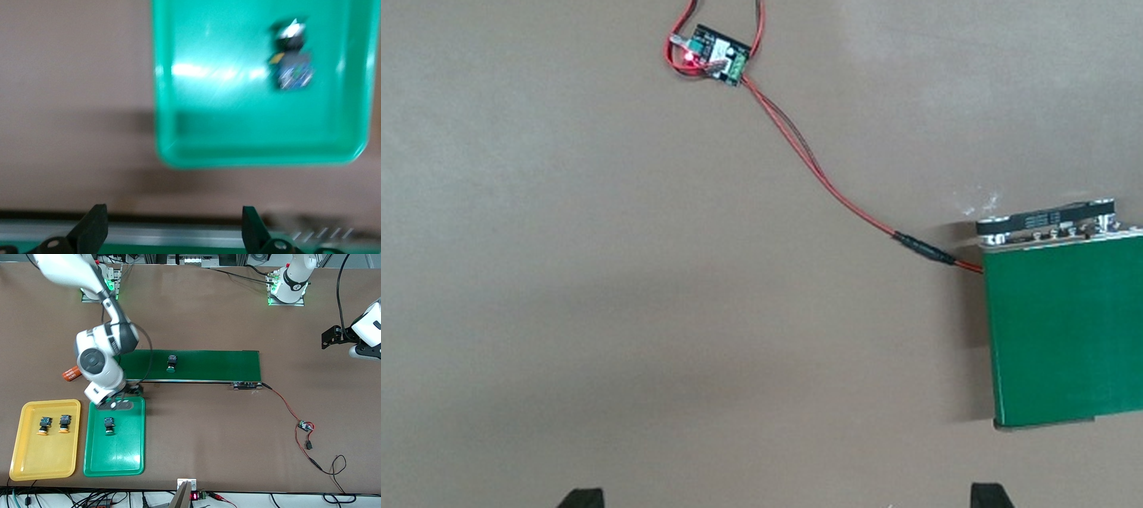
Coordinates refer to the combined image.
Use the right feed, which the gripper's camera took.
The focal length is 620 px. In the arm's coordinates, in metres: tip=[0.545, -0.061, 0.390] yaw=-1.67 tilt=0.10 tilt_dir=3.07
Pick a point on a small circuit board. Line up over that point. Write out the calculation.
Small circuit board: pixel (709, 55)
Going straight down, the gripper lands at: (817, 252)
Offset right in the picture: about -0.085 m
Offset up in the picture: about 0.171 m
Picture right, in the arm's axes = (cos(yaw), sin(yaw)) = (cos(-1.67), sin(-1.67)) = (-0.099, -0.995)
Picture up, in the arm's axes = (-sin(yaw), cos(yaw)) = (0.995, -0.099)
Move = offset right * picture right + offset up * picture up = -0.085 * (-0.099, -0.995) + 0.171 * (0.995, -0.099) = (0.179, 0.068) m
New position = tip + move = (0.545, -0.061) + (0.179, 0.068) = (0.724, 0.007) m
Distance to move = sqrt(0.179^2 + 0.068^2) = 0.191 m
Lined up already (within 0.02 m)? 0.191 >= 0.02, so no
